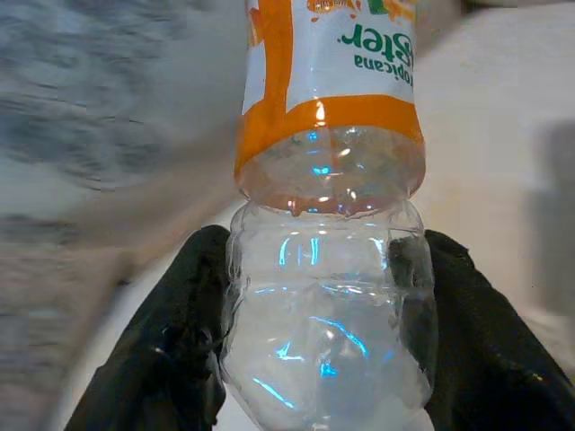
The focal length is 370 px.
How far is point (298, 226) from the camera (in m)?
0.079
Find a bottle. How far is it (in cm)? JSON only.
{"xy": [330, 319], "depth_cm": 7.3}
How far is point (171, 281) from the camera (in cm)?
7.2
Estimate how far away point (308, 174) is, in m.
0.078
